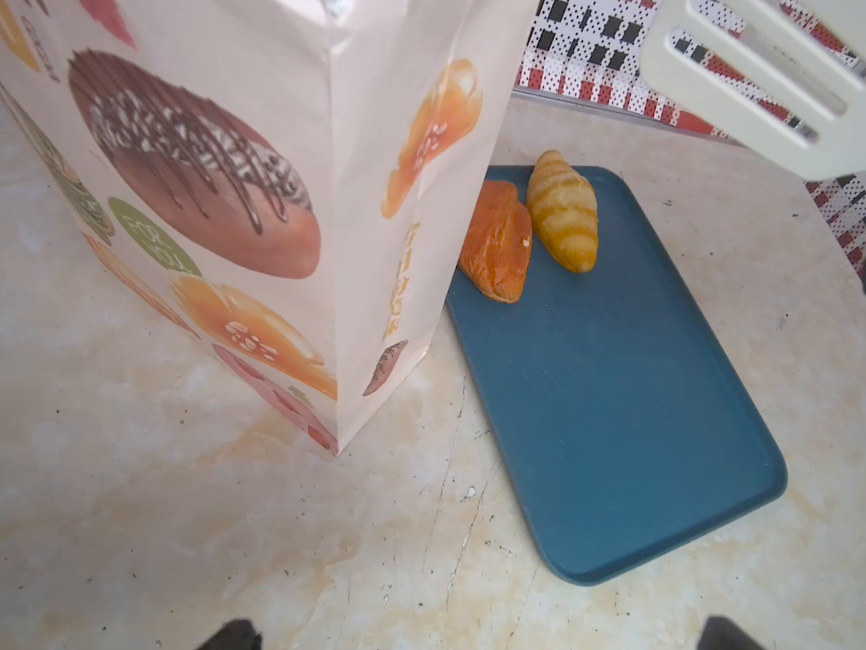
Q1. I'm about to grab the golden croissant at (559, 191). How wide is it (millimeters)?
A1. 63 mm

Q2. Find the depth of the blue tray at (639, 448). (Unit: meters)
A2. I'd say 0.388 m.

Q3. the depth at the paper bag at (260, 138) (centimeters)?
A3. Maybe 11.3 cm.

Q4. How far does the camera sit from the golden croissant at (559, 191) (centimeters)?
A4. Roughly 43.0 cm from the viewpoint.

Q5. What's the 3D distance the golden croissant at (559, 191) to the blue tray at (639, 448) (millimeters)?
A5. Best guess: 234 mm.

